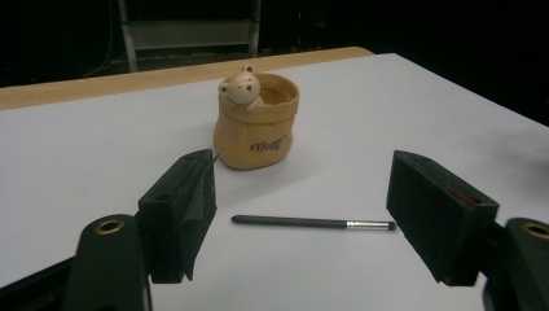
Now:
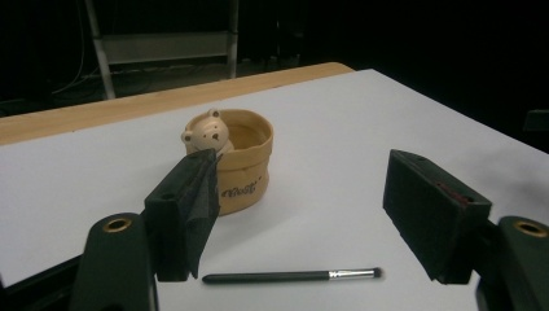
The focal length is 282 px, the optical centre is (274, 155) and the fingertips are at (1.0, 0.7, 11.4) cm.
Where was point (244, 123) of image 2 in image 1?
[271, 87]
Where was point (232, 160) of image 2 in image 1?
[262, 113]
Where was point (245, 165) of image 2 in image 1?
[273, 120]
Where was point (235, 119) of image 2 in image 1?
[264, 83]
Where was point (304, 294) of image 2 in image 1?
[323, 238]
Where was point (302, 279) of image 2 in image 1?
[322, 225]
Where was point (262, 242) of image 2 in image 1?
[285, 194]
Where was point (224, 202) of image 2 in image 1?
[252, 156]
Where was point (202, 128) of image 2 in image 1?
[237, 81]
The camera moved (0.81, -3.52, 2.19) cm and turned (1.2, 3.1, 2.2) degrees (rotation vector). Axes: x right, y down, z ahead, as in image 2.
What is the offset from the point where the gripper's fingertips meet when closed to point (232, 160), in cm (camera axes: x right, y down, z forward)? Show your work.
In image 1: (262, 113)
Lens distortion: small
With the camera's turn undone = (262, 113) rotated by (-1.2, -3.1, -2.2) degrees = (245, 120)
Shift in y = 120 - 160 = -40 px
Pixels from centre = 120 - 155 = -35 px
Depth = (focal length * move down - pixels from centre * move ahead) / shift = (282 * (-3.52) - (-35) * 2.19) / (-40) = (-992.64 - (-76.65)) / (-40) = -915.99 / (-40) = 22.9 cm
Right of the camera = (x - centre x) * depth / focal length = (232 - 274) * 22.9 / 282 = -3.4 cm
Down from the camera = (y - centre y) * depth / focal length = (160 - 155) * 22.9 / 282 = 0.4 cm
From the fingertips = (right, down, depth) - fingertips = (-3.4, 0.4, 22.9) - (1.0, 0.7, 11.4) = (-4.4, -0.3, 11.5) cm
Would closing now pinch that exact spot? no
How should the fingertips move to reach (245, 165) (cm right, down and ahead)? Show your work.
In image 1: (273, 120)
Lens distortion: small
With the camera's turn undone = (273, 120) rotated by (-1.2, -3.1, -2.2) degrees = (257, 126)
Shift in y = 126 - 165 = -39 px
Pixels from centre = 126 - 155 = -29 px
Depth = (focal length * move down - pixels from centre * move ahead) / shift = (282 * (-3.52) - (-29) * 2.19) / (-39) = (-992.64 - (-63.51)) / (-39) = -929.13 / (-39) = 23.8 cm
Right of the camera = (x - centre x) * depth / focal length = (245 - 274) * 23.8 / 282 = -2.4 cm
Down from the camera = (y - centre y) * depth / focal length = (165 - 155) * 23.8 / 282 = 0.8 cm
From the fingertips = (right, down, depth) - fingertips = (-2.4, 0.8, 23.8) - (1.0, 0.7, 11.4) = (-3.4, 0.1, 12.4) cm
Would closing now pinch that exact spot? no
